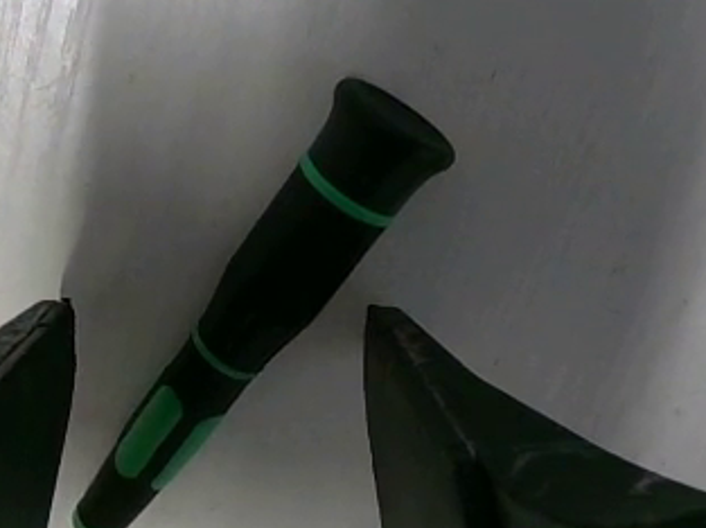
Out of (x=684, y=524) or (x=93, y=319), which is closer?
(x=684, y=524)

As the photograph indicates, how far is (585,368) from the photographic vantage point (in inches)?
6.22

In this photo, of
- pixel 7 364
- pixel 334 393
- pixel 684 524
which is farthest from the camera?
pixel 334 393

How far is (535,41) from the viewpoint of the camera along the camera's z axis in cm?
13.4

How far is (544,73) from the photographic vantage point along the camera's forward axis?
0.136 meters

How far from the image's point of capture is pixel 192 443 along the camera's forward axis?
15.1 cm

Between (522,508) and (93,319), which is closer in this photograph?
(522,508)

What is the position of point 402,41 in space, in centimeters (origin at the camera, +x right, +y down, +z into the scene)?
(0.7, -3.3, 13.3)

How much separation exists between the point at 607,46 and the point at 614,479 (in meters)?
0.076

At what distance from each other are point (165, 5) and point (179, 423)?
68 millimetres

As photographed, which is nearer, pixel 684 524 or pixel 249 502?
pixel 684 524

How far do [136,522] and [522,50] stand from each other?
11.3cm

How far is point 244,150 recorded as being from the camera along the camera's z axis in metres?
0.140

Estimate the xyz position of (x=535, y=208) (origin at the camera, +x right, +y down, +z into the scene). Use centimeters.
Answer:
(2.9, -0.9, 14.5)

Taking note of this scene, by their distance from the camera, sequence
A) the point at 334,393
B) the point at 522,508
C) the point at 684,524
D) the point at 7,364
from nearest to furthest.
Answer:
the point at 684,524 < the point at 522,508 < the point at 7,364 < the point at 334,393

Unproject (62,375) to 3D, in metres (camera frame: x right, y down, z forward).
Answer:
(-0.047, 0.018, 0.140)

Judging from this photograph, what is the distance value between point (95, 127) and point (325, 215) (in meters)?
0.041

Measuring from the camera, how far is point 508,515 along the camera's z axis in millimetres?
69

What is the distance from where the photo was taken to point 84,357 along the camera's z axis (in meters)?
0.155

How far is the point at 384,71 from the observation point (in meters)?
0.135

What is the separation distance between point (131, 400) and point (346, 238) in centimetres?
5.6

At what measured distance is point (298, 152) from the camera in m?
0.140

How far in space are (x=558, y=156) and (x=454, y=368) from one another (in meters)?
0.045
